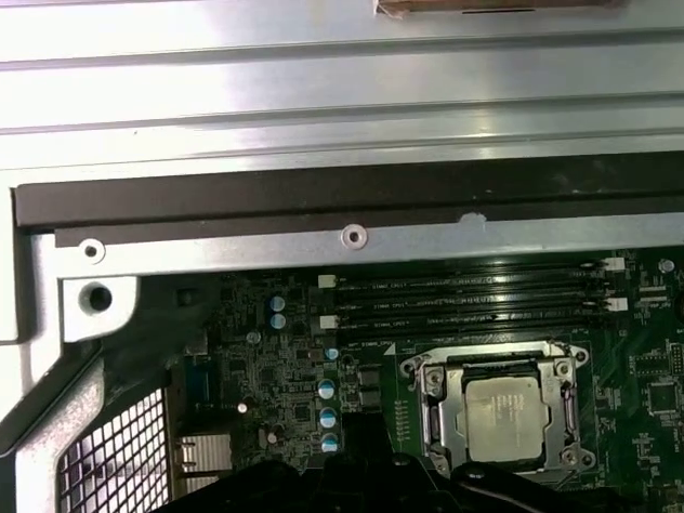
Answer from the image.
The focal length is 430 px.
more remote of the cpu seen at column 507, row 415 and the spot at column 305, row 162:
The spot at column 305, row 162.
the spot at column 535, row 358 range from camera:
22.7 cm.
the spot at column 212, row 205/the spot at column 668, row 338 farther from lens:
The spot at column 668, row 338.
